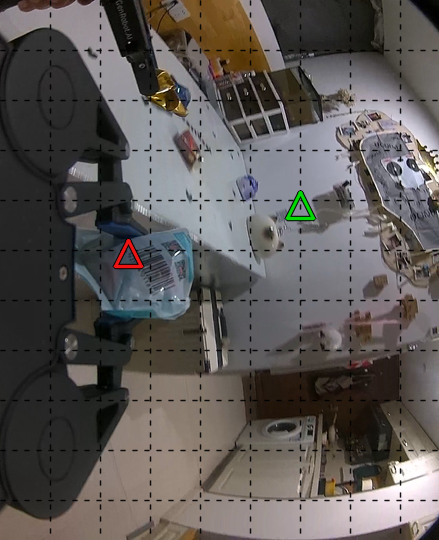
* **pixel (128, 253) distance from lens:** 4in
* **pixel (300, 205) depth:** 42in
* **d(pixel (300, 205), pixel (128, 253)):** 44in
